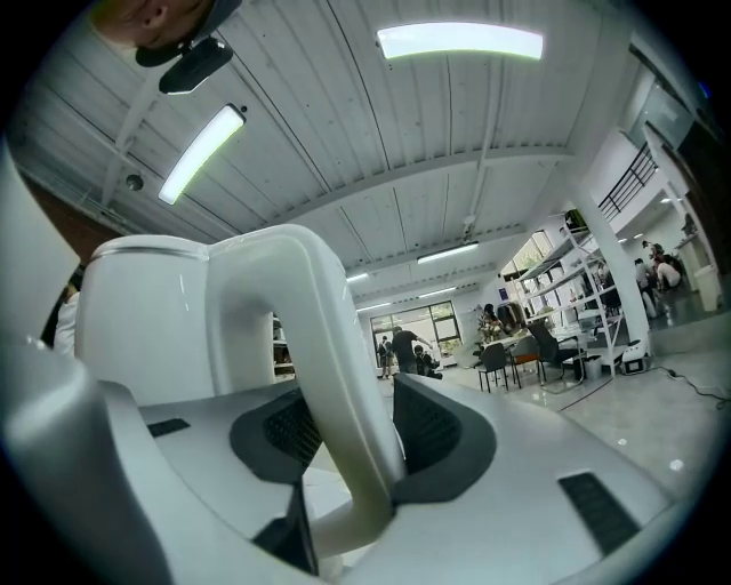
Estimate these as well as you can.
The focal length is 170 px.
By my estimate, point (x=358, y=278) is 3.40 m from the camera.
By my estimate, point (x=311, y=133) is 1.24 m from the camera.
By my estimate, point (x=448, y=307) is 5.32 m from the camera.
By my estimate, point (x=355, y=269) is 3.76 m from the camera.
